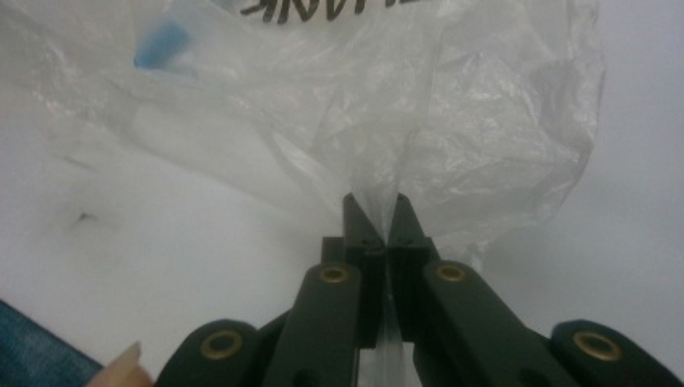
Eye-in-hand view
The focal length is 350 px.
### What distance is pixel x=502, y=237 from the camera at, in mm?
152mm.

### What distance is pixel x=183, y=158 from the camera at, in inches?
7.2in.

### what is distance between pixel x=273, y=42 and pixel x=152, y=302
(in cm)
14.6cm.

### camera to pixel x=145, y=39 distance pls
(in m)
0.202m.

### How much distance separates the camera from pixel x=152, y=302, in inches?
6.0in.

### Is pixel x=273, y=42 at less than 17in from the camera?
Yes.

